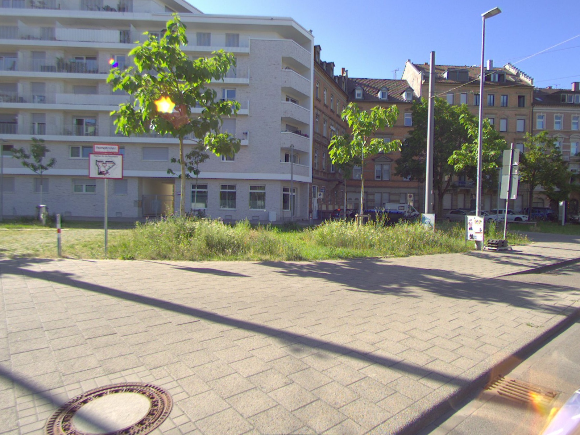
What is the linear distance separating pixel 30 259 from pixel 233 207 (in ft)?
88.7

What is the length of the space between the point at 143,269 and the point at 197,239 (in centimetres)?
247

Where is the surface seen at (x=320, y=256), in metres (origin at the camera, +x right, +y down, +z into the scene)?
(0.83, 0.99, 9.55)

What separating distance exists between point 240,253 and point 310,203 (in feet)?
94.4

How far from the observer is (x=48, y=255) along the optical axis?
334 inches

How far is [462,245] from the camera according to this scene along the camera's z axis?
12.6 metres

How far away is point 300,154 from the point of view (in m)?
37.5

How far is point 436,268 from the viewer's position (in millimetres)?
8595

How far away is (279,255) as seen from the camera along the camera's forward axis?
9290mm

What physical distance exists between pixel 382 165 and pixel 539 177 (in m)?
19.8

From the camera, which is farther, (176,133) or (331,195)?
(331,195)

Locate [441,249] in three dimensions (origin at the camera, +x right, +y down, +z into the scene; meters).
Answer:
(5.04, 1.03, 11.84)

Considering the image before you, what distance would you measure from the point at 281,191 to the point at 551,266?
26013mm

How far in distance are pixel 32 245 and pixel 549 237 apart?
23.5 meters

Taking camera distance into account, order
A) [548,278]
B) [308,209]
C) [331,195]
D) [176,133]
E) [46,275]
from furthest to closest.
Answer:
[331,195] > [308,209] > [176,133] > [548,278] > [46,275]

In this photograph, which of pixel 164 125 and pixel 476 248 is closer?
pixel 164 125

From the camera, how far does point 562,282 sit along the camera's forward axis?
24.7ft

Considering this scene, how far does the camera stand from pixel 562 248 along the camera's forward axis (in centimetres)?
1442

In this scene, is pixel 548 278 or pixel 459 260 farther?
pixel 459 260

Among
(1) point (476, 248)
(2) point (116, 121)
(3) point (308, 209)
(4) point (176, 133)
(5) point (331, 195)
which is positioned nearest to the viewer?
(4) point (176, 133)

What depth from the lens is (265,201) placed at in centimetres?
3460

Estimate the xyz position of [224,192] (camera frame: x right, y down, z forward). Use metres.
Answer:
(-7.03, -2.62, 38.81)

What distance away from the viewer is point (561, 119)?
54047 mm
